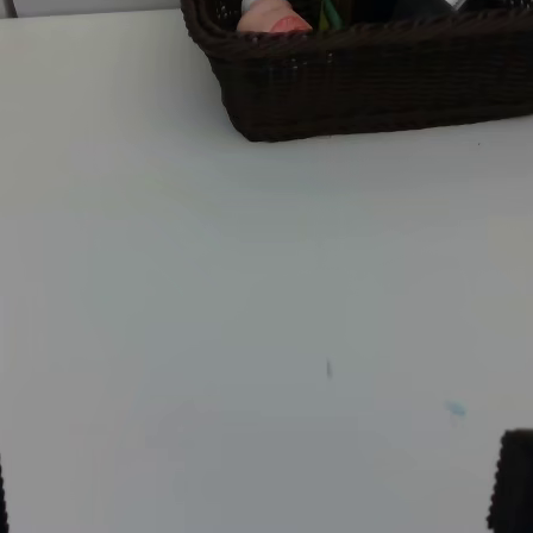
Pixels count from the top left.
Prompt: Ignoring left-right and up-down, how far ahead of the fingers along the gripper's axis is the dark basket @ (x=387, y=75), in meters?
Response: The fingertips would come level with the dark basket @ (x=387, y=75) after a forward move of 0.374 meters.

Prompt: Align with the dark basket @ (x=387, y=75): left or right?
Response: To line up with the dark basket @ (x=387, y=75), the gripper must shift right.

